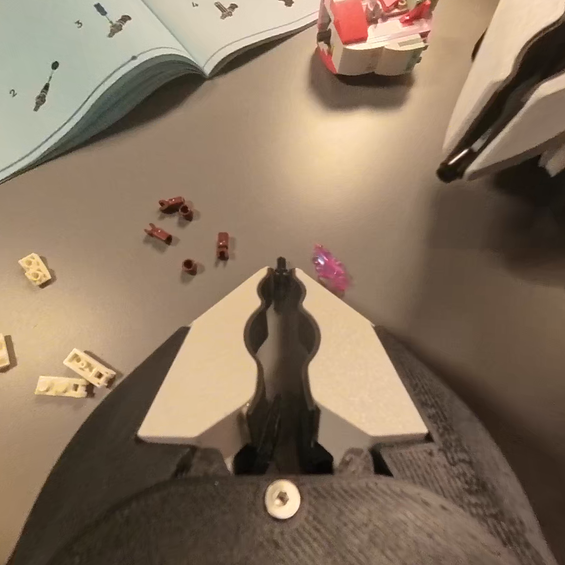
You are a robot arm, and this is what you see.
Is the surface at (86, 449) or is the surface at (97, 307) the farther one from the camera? surface at (97, 307)
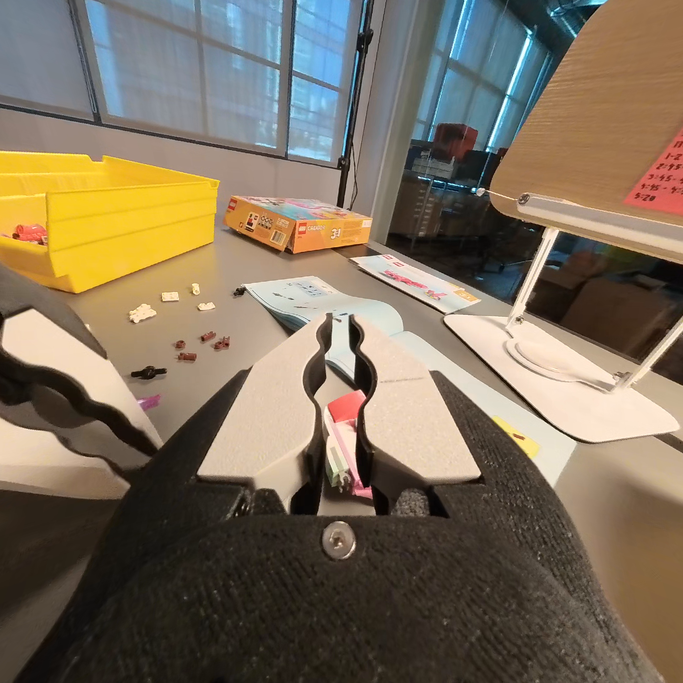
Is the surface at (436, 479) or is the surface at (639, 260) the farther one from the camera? surface at (639, 260)
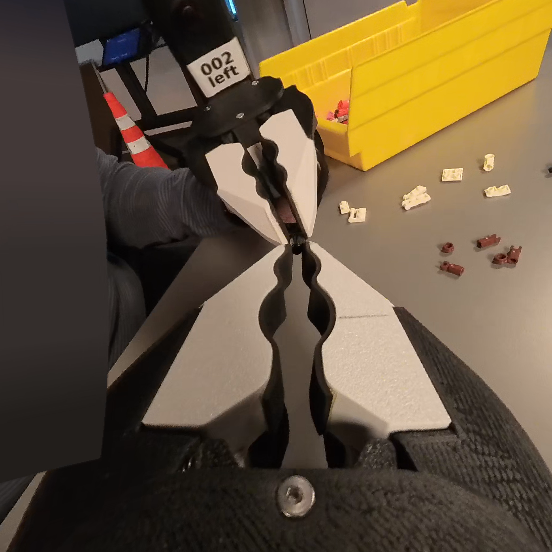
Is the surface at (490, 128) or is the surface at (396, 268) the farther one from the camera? surface at (490, 128)
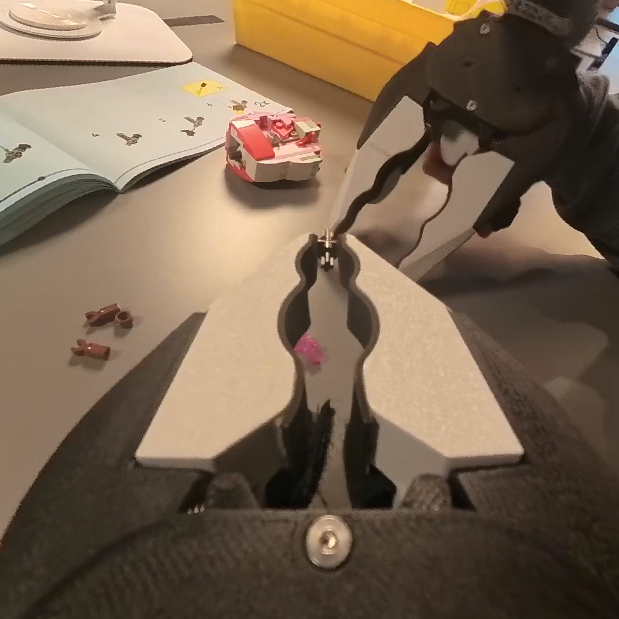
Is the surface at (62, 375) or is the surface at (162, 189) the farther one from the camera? surface at (162, 189)
